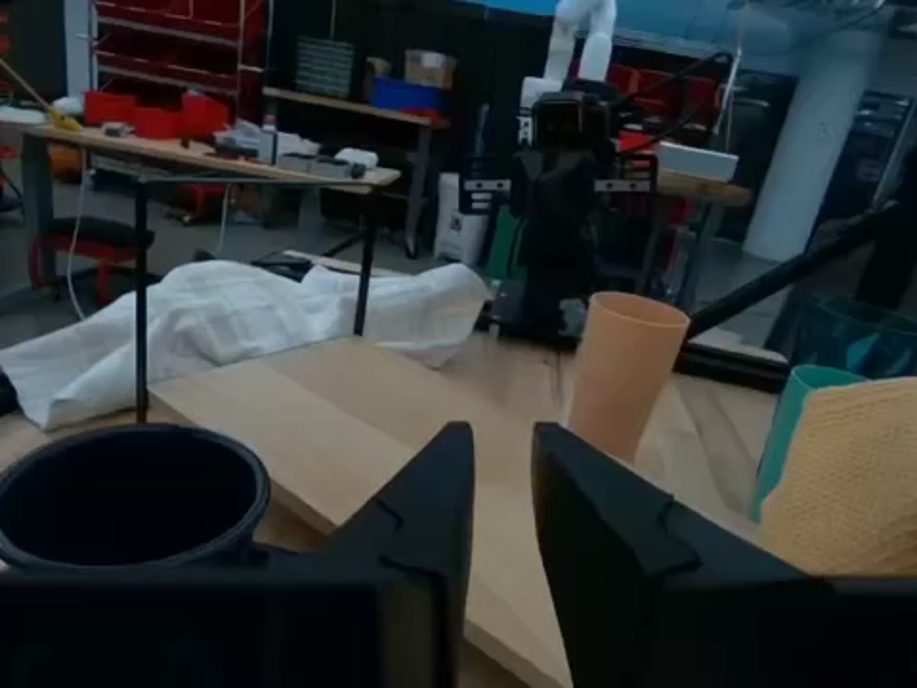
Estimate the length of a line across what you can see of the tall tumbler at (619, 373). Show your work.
Actual size ≈ 6.9 cm
Opposite edges: (577, 359), (662, 388)
Size in the image = √((662 - 577)² + (388 - 359)²) = 90 px
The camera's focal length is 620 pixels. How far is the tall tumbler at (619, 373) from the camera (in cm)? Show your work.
Depth = focal length × actual size / size in the image = 620 × 6.9 / 90 = 47.5 cm
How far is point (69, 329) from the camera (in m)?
0.486
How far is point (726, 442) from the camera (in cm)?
59.8
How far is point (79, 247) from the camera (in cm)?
289.1
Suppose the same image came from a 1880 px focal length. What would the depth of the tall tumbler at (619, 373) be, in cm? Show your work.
Depth = focal length × actual size / size in the image = 1880 × 6.9 / 90 = 144.1 cm
